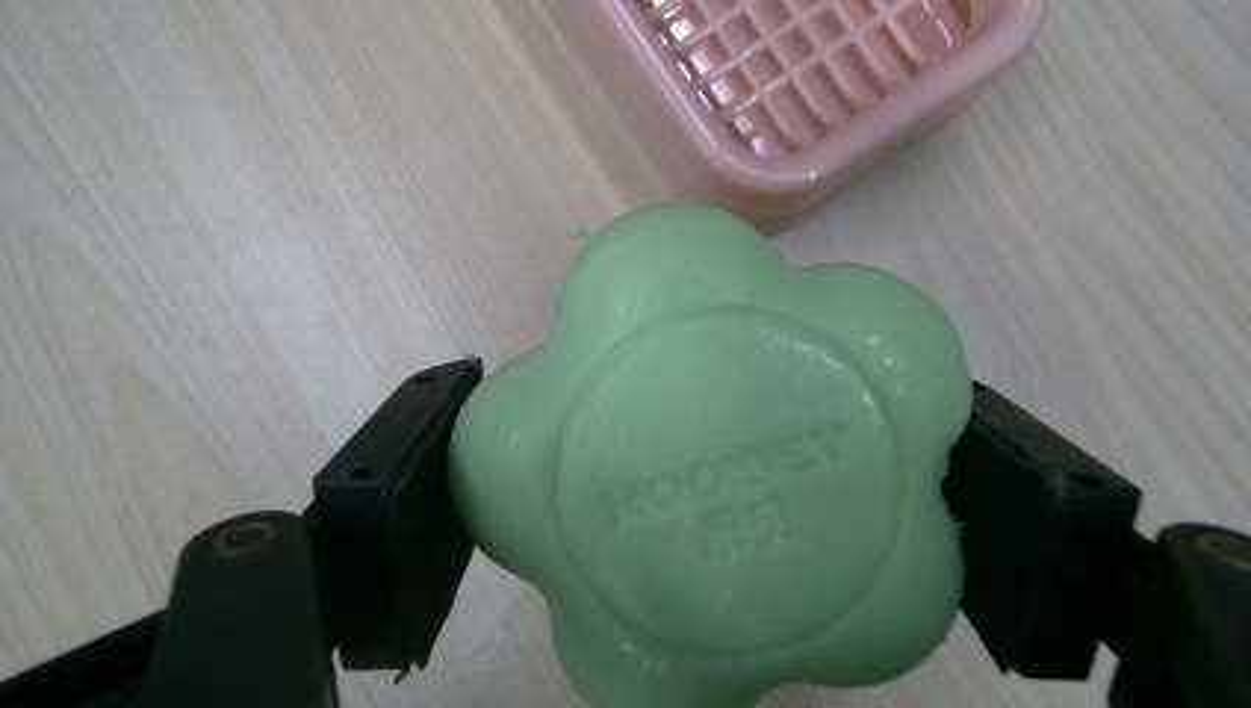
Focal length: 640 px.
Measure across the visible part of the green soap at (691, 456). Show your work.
Real span ≈ 5.7 cm
Endpoints: (452, 445), (944, 469)
Span in pixels = sqrt((944 - 452)^2 + (469 - 445)^2) = 493 px
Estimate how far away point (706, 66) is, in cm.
14.8
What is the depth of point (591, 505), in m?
0.067
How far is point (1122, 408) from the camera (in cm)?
16.2
